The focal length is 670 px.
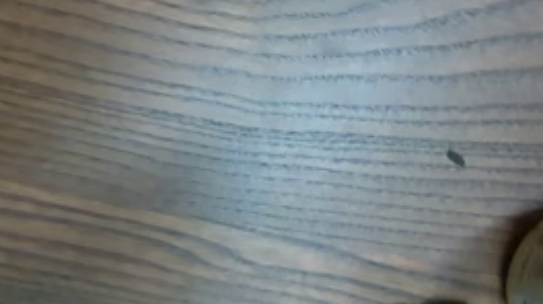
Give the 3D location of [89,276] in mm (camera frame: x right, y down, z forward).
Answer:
(-73, 50, 260)

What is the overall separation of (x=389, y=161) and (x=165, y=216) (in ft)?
0.306

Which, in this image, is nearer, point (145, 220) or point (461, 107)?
point (145, 220)

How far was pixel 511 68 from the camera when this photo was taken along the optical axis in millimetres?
291

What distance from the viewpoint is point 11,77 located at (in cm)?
25.0

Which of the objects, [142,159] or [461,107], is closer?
[142,159]

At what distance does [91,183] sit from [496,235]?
168mm

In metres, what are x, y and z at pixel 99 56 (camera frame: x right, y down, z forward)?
(-0.067, -0.037, 0.257)

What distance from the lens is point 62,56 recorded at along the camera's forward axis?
254mm

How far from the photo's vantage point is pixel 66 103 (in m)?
0.255

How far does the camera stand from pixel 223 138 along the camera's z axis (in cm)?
26.8

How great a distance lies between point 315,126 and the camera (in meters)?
0.276

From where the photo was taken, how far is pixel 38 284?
0.255m

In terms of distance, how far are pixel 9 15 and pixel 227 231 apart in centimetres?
12.0

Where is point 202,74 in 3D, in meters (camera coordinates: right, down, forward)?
(-0.028, -0.030, 0.265)

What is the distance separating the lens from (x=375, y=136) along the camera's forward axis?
0.281m

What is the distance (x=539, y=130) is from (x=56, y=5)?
20.0cm

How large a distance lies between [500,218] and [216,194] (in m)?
0.118

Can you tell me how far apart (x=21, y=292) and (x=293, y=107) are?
132 mm

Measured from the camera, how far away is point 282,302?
277 millimetres

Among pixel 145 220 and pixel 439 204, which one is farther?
pixel 439 204
